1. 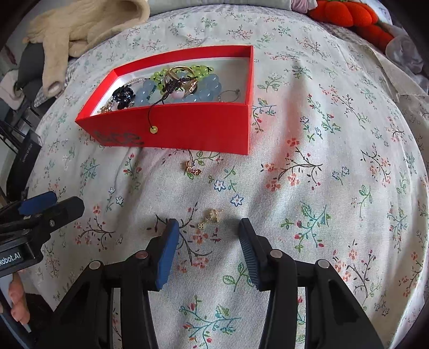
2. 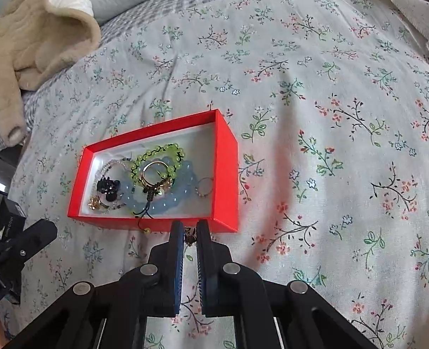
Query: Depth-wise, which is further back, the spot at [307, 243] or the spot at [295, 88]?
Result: Out of the spot at [307, 243] and the spot at [295, 88], the one further from the camera is the spot at [295, 88].
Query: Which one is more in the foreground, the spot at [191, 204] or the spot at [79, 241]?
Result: Of the two, the spot at [191, 204] and the spot at [79, 241], the one nearest the camera is the spot at [191, 204].
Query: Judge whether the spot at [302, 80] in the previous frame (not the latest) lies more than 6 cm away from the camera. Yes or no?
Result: yes
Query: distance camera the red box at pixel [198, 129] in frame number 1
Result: The red box at pixel [198, 129] in frame number 1 has a depth from the camera of 12 cm.
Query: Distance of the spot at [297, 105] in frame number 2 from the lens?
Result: Looking through the camera, the spot at [297, 105] in frame number 2 is about 21 cm away.
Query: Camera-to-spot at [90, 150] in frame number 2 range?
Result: In camera coordinates, the spot at [90, 150] in frame number 2 has a depth of 24 cm.
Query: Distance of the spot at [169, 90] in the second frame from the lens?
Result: Measured from the camera, the spot at [169, 90] in the second frame is 30 cm away.
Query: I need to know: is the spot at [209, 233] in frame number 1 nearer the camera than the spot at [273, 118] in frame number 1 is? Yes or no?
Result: yes
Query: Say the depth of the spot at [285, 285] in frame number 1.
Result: The spot at [285, 285] in frame number 1 sits 5 cm from the camera.
